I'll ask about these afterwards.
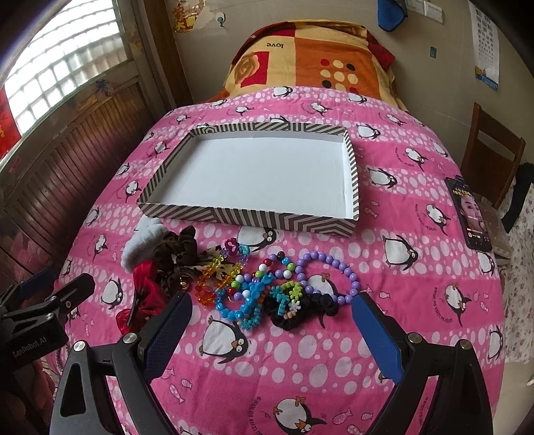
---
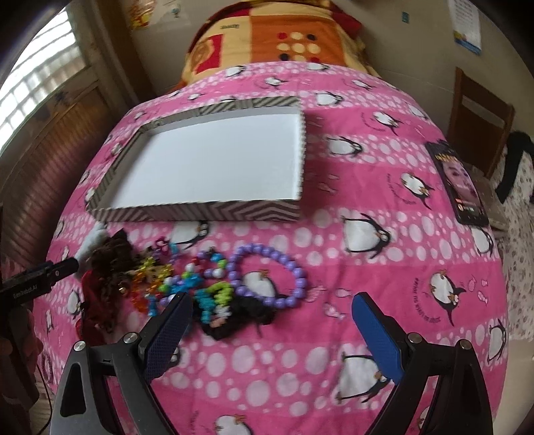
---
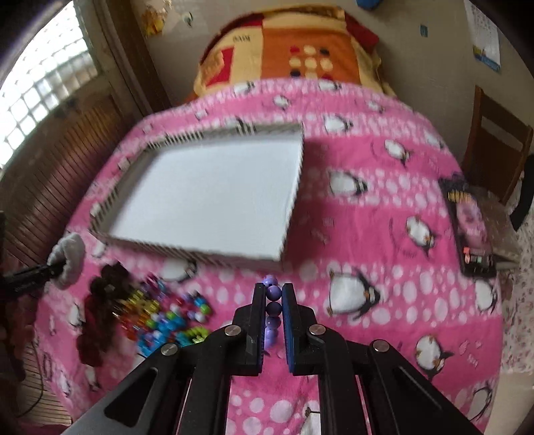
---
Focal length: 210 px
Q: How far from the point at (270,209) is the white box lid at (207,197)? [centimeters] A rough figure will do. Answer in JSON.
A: {"result_cm": 9}
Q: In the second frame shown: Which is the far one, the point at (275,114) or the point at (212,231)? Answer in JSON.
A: {"result": "point at (275,114)"}
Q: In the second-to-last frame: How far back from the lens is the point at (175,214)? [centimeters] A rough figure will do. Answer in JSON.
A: {"result_cm": 21}
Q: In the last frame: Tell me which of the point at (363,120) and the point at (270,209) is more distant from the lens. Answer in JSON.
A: {"result": "point at (363,120)"}
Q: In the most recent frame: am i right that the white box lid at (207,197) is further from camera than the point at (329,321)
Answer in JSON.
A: {"result": true}
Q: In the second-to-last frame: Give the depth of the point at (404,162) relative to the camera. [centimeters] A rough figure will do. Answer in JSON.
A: {"result_cm": 23}
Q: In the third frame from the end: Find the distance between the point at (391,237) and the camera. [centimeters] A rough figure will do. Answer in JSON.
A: {"result_cm": 24}
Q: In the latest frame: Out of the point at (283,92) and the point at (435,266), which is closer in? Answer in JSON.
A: {"result": "point at (435,266)"}
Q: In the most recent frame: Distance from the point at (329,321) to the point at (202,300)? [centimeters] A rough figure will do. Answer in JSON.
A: {"result_cm": 12}
